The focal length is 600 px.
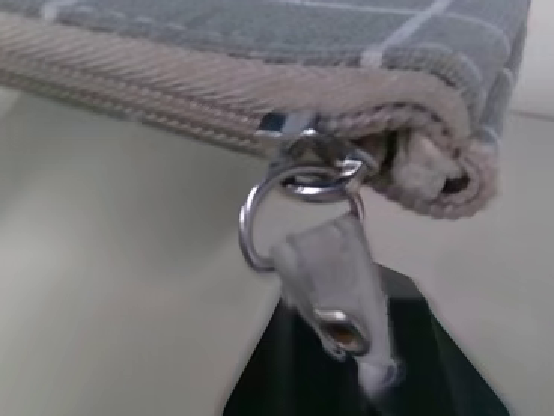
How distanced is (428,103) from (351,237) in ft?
0.063

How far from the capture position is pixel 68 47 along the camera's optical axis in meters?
0.080

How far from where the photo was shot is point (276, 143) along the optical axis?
0.076 meters

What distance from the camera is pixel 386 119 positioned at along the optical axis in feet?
0.241

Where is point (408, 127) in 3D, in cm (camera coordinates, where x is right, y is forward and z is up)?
(1.6, 7.5, 1.0)

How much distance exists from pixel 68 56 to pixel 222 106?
0.022m

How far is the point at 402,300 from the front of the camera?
7.2cm

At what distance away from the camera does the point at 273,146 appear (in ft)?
0.249

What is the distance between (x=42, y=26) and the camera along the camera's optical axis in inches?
3.15

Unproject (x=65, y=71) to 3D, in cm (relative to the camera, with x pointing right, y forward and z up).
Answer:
(-2.8, 8.1, 1.8)

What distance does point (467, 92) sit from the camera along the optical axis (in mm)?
76

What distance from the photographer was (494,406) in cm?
6.2

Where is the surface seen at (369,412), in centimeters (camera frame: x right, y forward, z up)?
(1.0, 6.2, -2.2)

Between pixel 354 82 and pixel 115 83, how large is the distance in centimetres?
3.2

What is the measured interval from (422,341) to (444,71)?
0.111 feet

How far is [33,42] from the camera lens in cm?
8.0
